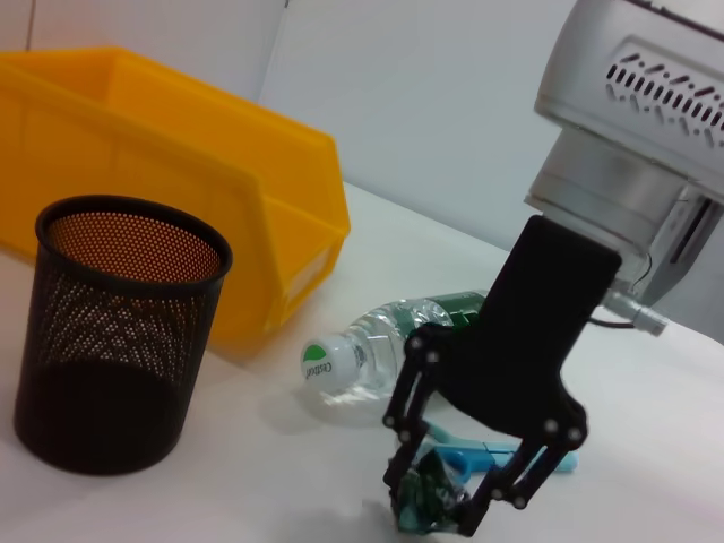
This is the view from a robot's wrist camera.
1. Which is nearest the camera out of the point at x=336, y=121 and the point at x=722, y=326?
the point at x=336, y=121
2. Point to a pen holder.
x=113, y=339
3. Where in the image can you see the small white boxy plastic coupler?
I don't see the small white boxy plastic coupler anywhere in the frame.
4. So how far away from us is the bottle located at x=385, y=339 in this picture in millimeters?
~414 mm
